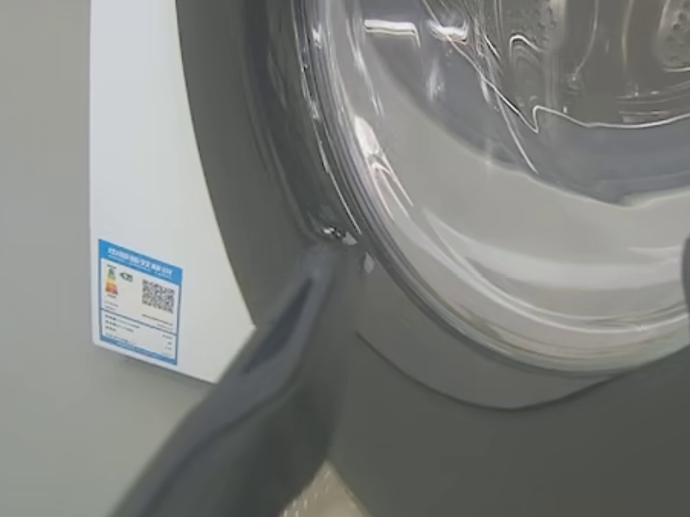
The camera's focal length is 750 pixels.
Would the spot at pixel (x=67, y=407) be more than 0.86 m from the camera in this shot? no
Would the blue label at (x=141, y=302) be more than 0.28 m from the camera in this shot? yes
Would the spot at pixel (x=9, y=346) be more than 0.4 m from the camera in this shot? yes
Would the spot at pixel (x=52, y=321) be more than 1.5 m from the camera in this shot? no
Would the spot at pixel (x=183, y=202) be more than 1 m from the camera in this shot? no
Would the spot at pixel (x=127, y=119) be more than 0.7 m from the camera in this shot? no
